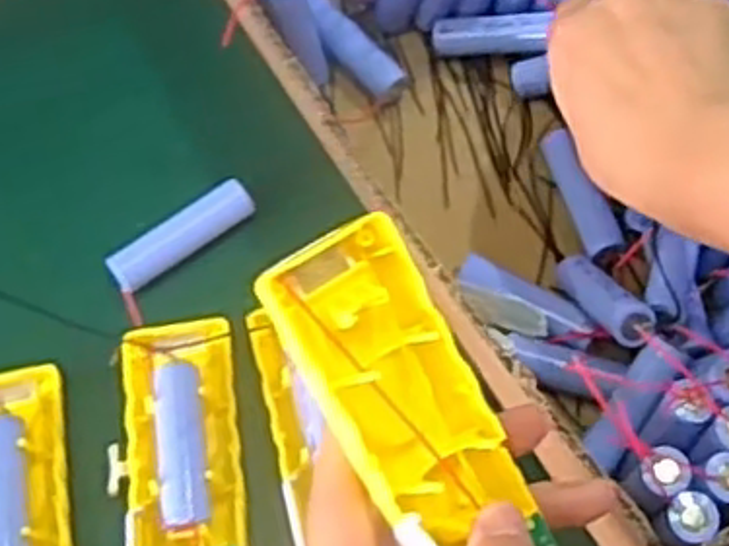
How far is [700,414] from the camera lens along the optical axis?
1.346 ft

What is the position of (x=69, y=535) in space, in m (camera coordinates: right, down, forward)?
(-0.112, 0.101, 0.472)

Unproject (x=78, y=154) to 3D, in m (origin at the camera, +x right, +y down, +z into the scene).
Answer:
(-0.133, -0.057, 0.567)

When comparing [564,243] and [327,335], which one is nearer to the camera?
[327,335]

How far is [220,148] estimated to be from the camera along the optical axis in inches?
22.26

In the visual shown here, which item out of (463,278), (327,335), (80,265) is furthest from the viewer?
(80,265)

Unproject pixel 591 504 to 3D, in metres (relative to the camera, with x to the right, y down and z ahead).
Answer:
(0.069, 0.070, 0.344)

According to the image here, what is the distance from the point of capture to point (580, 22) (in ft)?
1.48

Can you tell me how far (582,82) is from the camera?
1.419 ft

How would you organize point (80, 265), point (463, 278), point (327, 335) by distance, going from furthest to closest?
point (80, 265), point (463, 278), point (327, 335)

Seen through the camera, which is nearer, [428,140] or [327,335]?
[327,335]

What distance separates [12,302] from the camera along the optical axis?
531 millimetres

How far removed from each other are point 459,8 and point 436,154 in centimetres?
7.5

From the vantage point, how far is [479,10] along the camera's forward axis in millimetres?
551

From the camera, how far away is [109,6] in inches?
23.49

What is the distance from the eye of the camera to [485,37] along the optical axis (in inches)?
21.36

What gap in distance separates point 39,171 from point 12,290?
6.2 cm

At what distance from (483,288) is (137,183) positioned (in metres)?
0.18

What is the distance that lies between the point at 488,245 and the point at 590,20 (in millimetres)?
117

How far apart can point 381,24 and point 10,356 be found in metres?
0.23

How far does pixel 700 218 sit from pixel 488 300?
0.12 m

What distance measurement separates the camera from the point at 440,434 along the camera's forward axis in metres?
0.34
